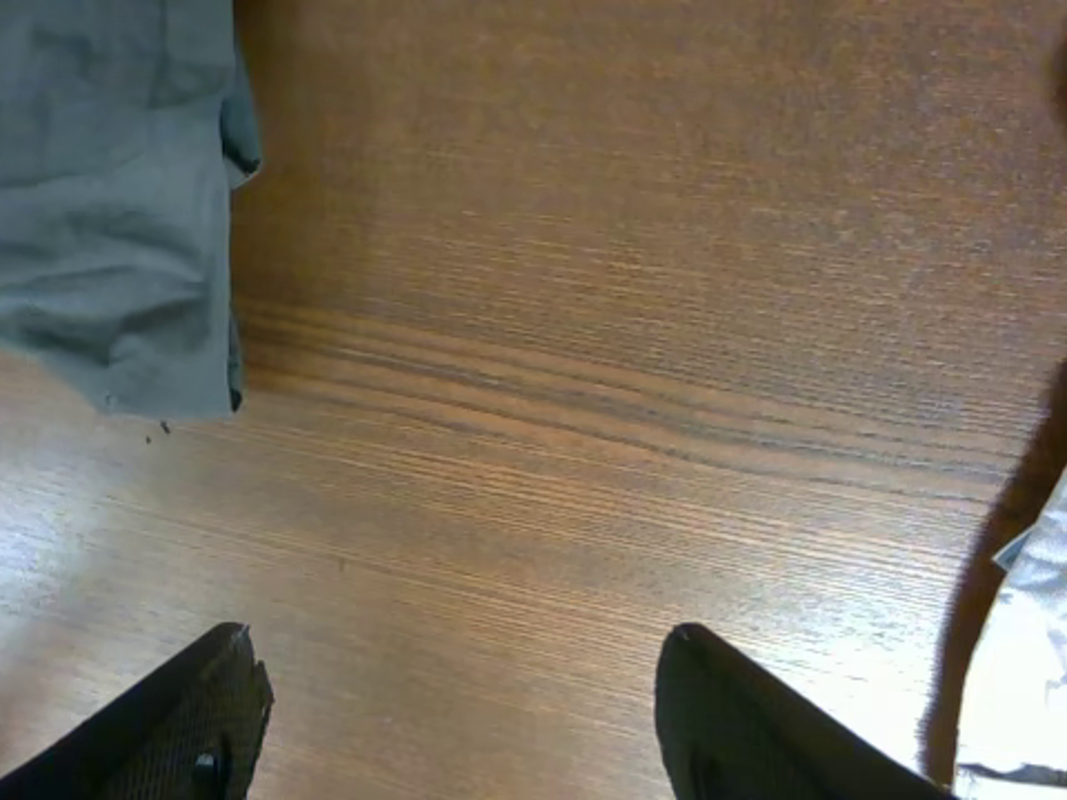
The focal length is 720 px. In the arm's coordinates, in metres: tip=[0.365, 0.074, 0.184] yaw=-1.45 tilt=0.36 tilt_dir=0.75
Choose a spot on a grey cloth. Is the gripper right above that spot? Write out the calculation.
Grey cloth: pixel (5, 143)
Going straight down, the gripper lands at: (563, 420)
Gap right in the picture ≈ -0.213 m
Gap up in the picture ≈ 0.105 m
Picture right, in the arm's axes = (cos(yaw), sin(yaw)) = (cos(-1.45), sin(-1.45)) = (0.121, -0.993)
Picture up, in the arm's axes = (-sin(yaw), cos(yaw)) = (0.993, 0.121)
Move = gap right × picture right + gap up × picture up = -0.213 × (0.121, -0.993) + 0.105 × (0.993, 0.121) = (0.078, 0.224) m
Target = tip + move = (0.365, 0.074) + (0.078, 0.224) = (0.443, 0.298) m
Distance to move = √(0.078² + 0.224²) = 0.237 m
Lined up (within 0.02 m)? 0.237 ≥ 0.02, so no
